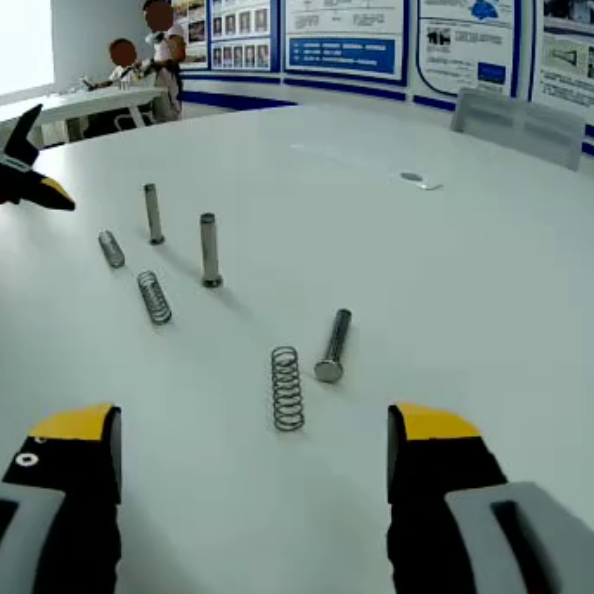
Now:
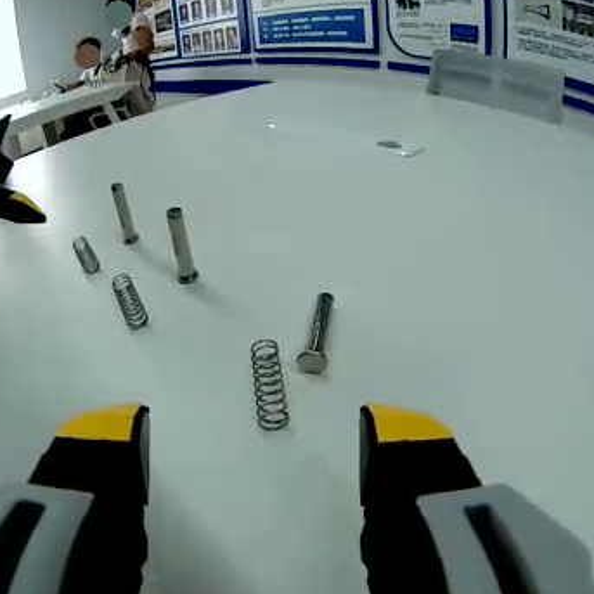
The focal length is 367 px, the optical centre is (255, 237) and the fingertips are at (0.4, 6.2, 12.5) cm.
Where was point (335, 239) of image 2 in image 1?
[355, 260]
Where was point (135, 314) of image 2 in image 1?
[159, 310]
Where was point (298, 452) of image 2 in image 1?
[311, 456]
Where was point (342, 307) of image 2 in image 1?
[359, 323]
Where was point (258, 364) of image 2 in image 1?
[277, 369]
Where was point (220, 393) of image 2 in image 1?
[237, 395]
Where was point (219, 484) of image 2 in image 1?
[231, 480]
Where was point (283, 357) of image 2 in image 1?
[301, 364]
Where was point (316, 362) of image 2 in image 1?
[332, 371]
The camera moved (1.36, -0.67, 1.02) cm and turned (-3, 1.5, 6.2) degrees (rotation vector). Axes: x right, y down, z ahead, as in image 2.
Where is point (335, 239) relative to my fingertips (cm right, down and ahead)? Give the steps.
Same point in image 1: (355, 260)
Lens distortion: too large to triangulate
Depth by eye ≈ 30.8 cm
Right of the camera = (x − centre x) × depth ÷ focal length = (335 − 255) × 30.8 ÷ 367 = 6.7 cm
Down from the camera = (y − centre y) × depth ÷ focal length = (239 − 237) × 30.8 ÷ 367 = 0.2 cm
Offset = (right, down, depth) − fingertips = (6.7, 0.2, 30.8) − (0.4, 6.2, 12.5) = (6.3, -6.0, 18.3) cm
If I closed now, would that point be between the fingertips? no
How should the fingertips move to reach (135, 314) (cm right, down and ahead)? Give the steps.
Same point in image 1: (159, 310)
Lens distortion: too large to triangulate
Depth by eye ≈ 23.5 cm
Right of the camera ≈ -8.1 cm
Down from the camera ≈ 5.2 cm
Offset = (right, down, depth) − fingertips = (-8.1, 5.2, 23.5) − (0.4, 6.2, 12.5) = (-8.5, -1.0, 11.0) cm
If I closed now, would that point be between the fingertips? no
